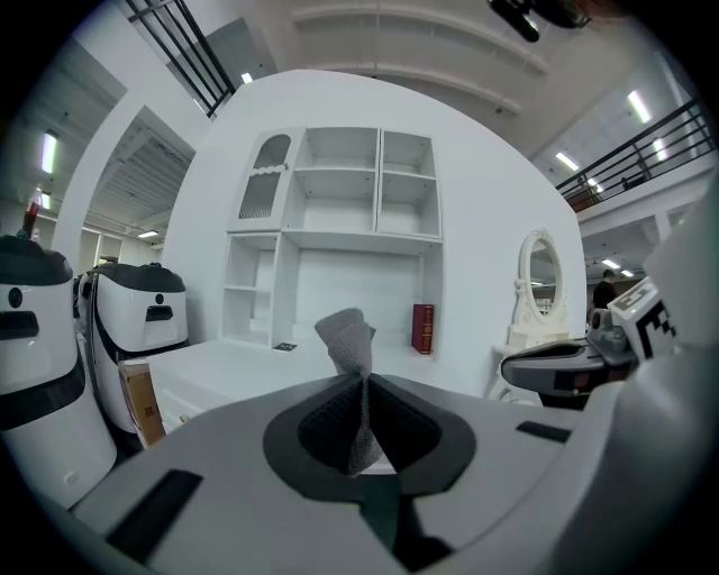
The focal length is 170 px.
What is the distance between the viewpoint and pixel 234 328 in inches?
28.21

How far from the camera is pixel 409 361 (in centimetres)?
65.1

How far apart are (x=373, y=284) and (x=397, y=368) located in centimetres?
46.9

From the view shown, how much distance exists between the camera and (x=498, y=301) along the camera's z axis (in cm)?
91.2

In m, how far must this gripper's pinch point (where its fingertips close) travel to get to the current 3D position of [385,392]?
0.023

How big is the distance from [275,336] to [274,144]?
98.5 cm

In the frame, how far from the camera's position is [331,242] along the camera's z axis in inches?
31.12

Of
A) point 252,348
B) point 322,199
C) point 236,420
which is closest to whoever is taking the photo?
point 236,420

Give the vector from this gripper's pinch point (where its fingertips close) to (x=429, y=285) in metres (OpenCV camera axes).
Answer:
(0.321, -0.068, 0.685)

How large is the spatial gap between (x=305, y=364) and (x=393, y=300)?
0.555 meters

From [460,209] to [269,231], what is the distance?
110.3cm

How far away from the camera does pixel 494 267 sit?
925 mm

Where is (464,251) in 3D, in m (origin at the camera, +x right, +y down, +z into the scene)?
(0.623, -0.231, 0.932)

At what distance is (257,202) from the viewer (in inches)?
26.18

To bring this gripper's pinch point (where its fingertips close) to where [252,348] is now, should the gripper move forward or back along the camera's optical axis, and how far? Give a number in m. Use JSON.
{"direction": "forward", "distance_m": 0.497}

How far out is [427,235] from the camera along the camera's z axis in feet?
2.191

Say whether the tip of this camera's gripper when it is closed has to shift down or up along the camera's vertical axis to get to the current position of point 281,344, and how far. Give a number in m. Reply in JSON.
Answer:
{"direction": "down", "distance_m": 0.197}

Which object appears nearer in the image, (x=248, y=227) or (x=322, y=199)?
(x=248, y=227)

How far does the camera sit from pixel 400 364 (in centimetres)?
61.1

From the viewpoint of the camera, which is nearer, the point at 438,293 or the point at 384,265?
the point at 438,293

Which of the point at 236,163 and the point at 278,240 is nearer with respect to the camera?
the point at 278,240

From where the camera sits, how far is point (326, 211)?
0.924 meters

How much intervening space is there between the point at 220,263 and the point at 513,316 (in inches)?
77.53

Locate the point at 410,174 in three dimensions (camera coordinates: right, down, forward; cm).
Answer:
(22.5, -53.3, 68.8)

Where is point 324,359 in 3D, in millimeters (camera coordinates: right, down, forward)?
(-143, 269, 606)

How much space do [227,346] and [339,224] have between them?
821 mm

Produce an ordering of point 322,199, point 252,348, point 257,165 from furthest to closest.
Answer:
point 322,199
point 257,165
point 252,348
